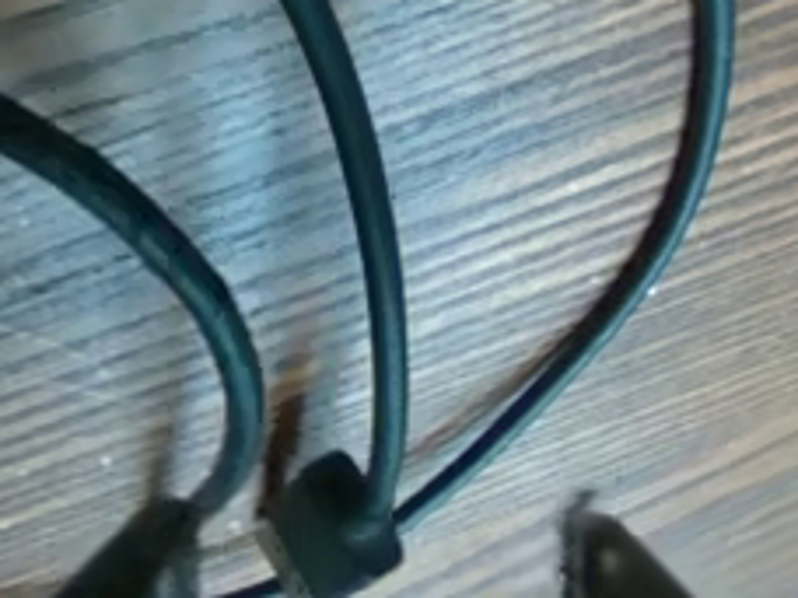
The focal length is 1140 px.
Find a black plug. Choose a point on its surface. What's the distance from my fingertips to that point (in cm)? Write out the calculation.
Where the fingertips would meet: at (385, 562), depth ≈ 9.5 cm
Black plug: at (327, 536), depth ≈ 13.7 cm
Forward = object depth − fingertip depth = 13.7 − 9.5 = 4.2 cm
Right of the fingertips ≈ -0.7 cm
Down from the fingertips ≈ 1.2 cm
Distance = √(forward² + right² + down²) = √(4.2² + (-0.7)² + 1.2²) = 4.4 cm
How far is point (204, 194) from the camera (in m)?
0.111
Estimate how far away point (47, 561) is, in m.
0.147
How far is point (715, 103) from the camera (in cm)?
12.1
